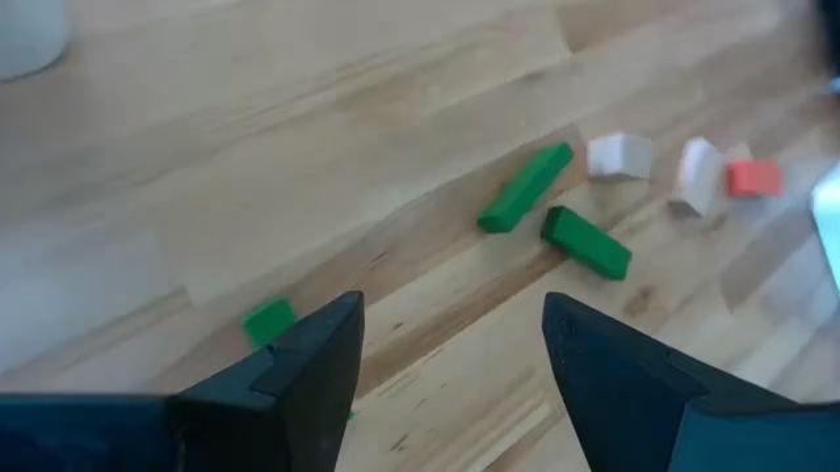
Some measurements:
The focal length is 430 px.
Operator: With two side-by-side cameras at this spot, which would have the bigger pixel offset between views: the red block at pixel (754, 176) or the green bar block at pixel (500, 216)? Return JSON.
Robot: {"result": "the green bar block"}
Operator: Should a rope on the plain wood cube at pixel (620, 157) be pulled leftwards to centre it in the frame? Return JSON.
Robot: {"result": "yes"}
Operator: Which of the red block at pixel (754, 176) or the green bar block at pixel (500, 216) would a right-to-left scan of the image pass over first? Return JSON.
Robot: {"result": "the red block"}
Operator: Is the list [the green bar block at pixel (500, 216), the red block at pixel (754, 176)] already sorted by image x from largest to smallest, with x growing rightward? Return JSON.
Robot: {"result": "no"}
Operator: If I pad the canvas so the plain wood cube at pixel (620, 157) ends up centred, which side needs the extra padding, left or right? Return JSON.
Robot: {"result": "right"}
